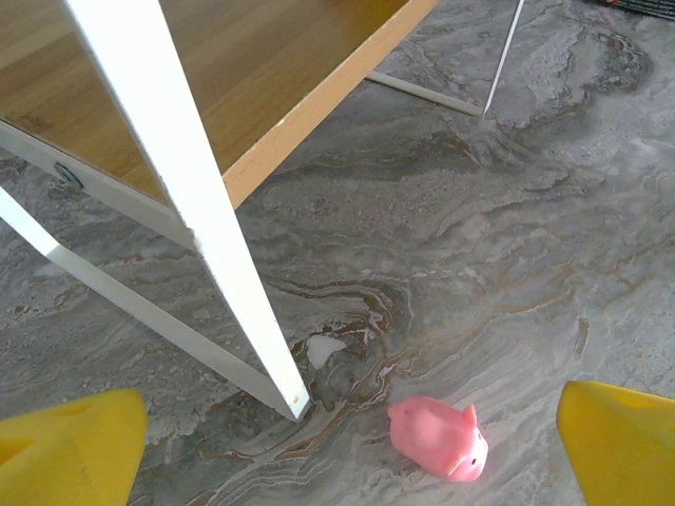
1. If you measured from the camera, would the table at pixel x=306, y=90 or pixel x=537, y=350 be closer?
The table at pixel x=306, y=90.
2. is pixel x=287, y=390 behind pixel x=92, y=132 depth-wise
(Y/N)
Y.
3. pixel x=591, y=123 or pixel x=228, y=106 nearer to camera
Pixel x=228, y=106.
4. what depth is pixel x=490, y=399 at
Give it in meters. Roughly is fine.
0.22 meters.
